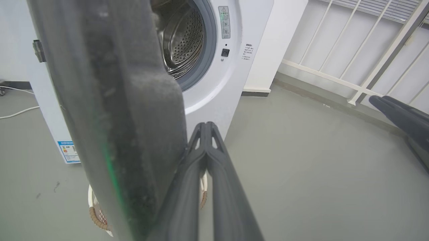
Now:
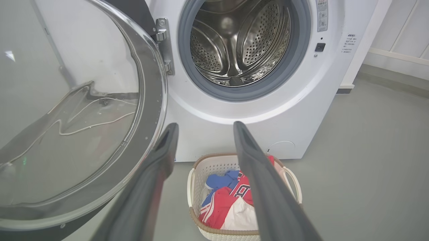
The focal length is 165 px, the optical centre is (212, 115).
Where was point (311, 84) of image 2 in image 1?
[220, 84]
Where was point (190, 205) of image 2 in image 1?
[91, 206]
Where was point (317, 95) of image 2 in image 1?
[226, 95]
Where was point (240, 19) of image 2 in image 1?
[167, 16]
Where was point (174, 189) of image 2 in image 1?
[83, 191]
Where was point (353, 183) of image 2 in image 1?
[259, 170]
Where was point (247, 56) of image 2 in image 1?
[175, 54]
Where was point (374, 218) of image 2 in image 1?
[272, 198]
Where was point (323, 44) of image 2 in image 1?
[228, 50]
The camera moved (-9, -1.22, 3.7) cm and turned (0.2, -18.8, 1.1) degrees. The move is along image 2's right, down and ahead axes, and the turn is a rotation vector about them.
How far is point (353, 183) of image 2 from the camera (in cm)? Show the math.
Same point in image 1: (259, 170)
Lens distortion: too large to triangulate
Depth by eye ≈ 62.4 cm
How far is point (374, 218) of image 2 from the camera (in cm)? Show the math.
Same point in image 1: (272, 198)
Lens distortion: too large to triangulate
Depth by eye ≈ 51.7 cm
